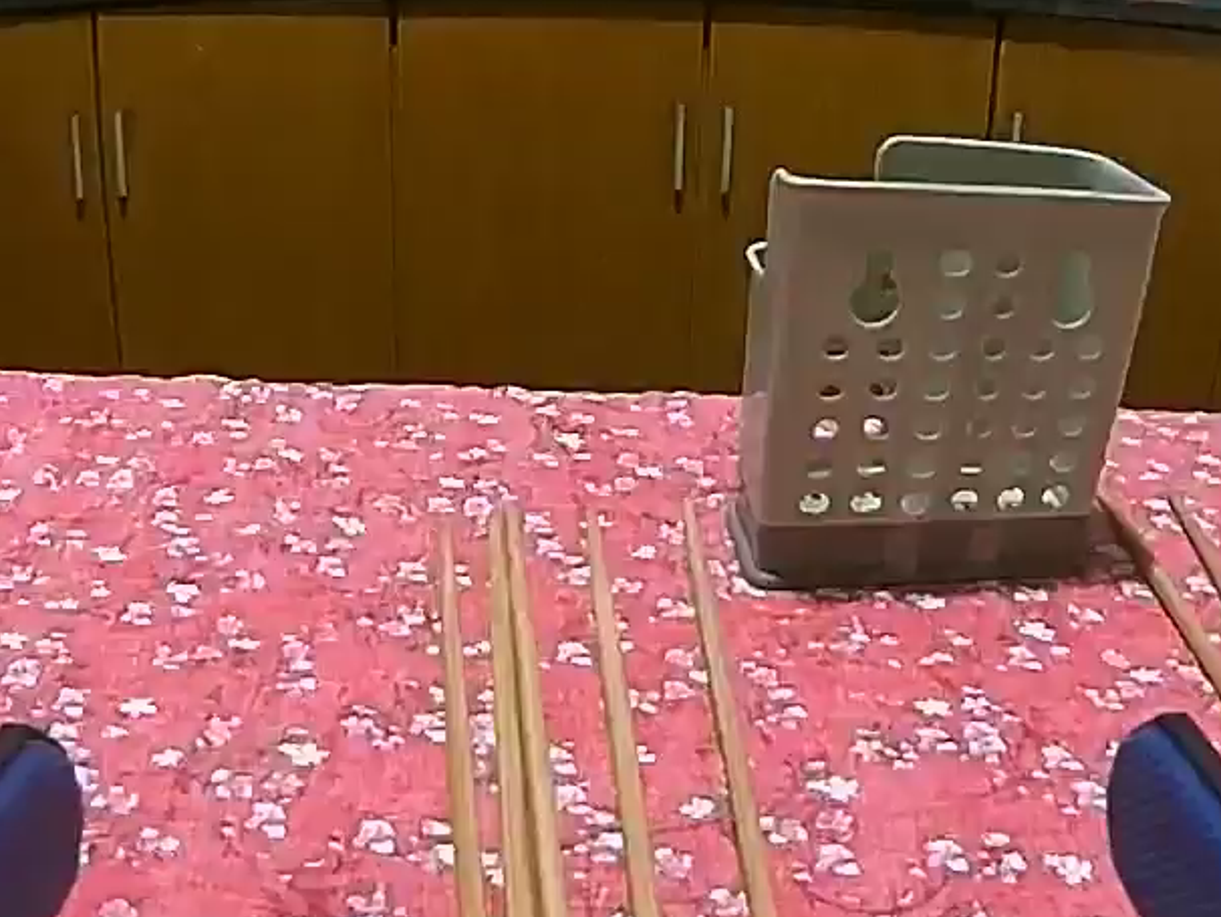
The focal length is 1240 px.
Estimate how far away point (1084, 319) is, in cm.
38.6
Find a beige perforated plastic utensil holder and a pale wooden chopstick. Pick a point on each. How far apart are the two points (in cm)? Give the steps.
Beige perforated plastic utensil holder: at (947, 309), depth: about 38.1 cm
Pale wooden chopstick: at (456, 700), depth: about 34.7 cm
Difference in the image plane: about 19.0 cm
Depth difference = 38.1 - 34.7 = 3.4 cm
Total distance = sqrt(difference in the image plane^2 + depth difference^2) = sqrt(19.0^2 + 3.4^2) = 19.3 cm
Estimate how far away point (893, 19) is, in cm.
145.1
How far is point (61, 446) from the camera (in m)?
0.490
